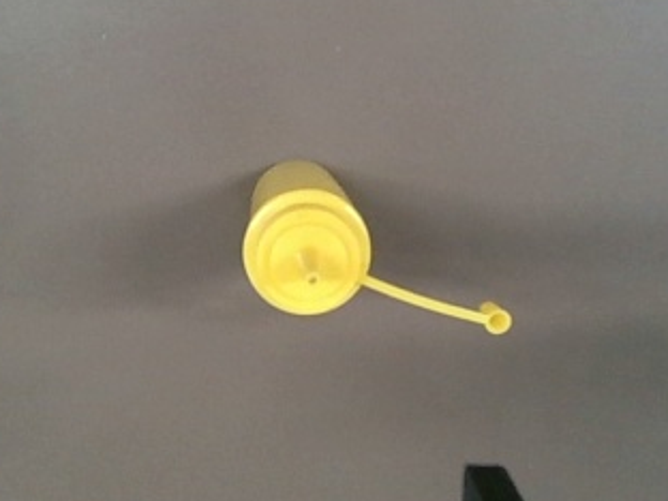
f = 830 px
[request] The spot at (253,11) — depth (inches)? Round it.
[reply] 17 inches
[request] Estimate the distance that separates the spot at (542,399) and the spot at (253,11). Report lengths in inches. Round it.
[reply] 10 inches
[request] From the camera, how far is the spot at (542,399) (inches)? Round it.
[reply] 19 inches
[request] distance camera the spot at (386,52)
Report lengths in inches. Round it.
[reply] 17 inches
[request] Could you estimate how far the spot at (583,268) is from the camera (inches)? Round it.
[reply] 18 inches
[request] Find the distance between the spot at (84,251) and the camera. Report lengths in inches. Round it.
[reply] 17 inches
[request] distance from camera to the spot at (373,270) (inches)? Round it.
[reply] 18 inches
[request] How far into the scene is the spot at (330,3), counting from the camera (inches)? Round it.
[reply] 17 inches
